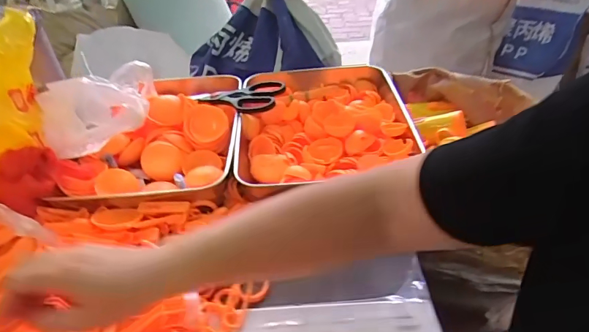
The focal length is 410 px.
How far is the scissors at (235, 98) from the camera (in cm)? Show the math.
Opposite edges: (195, 100), (285, 84)
Actual span across the line of sight ≈ 14.2 cm
Apparent span = √((285 − 195)² + (100 − 84)²) = 91 px
Depth = focal length × actual span ÷ apparent span = 410 × 14.2 ÷ 91 = 64.0 cm
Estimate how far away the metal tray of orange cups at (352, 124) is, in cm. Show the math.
Opposite edges: (235, 155), (421, 137)
Actual span across the line of sight ≈ 28.2 cm
Apparent span = √((421 − 235)² + (155 − 137)²) = 187 px
Depth = focal length × actual span ÷ apparent span = 410 × 28.2 ÷ 187 = 61.8 cm
